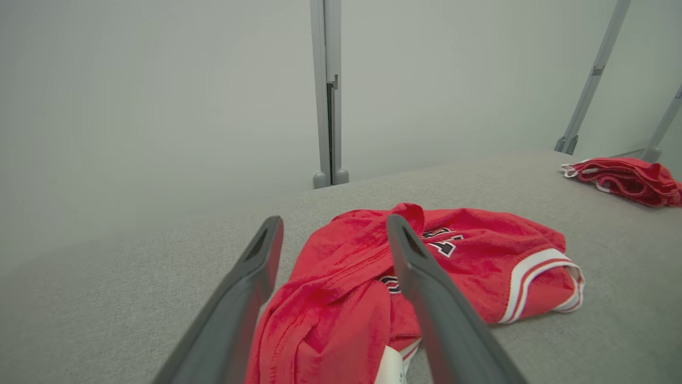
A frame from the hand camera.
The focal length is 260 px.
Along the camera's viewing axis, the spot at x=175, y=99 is 0.569 meters out.
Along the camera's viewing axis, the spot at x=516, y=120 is 0.933 meters out.
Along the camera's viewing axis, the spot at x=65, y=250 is 0.351 meters out.
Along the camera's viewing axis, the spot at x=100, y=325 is 0.239 meters out.
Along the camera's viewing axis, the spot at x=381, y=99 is 0.728 meters out.
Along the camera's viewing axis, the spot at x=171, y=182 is 0.657 meters out.
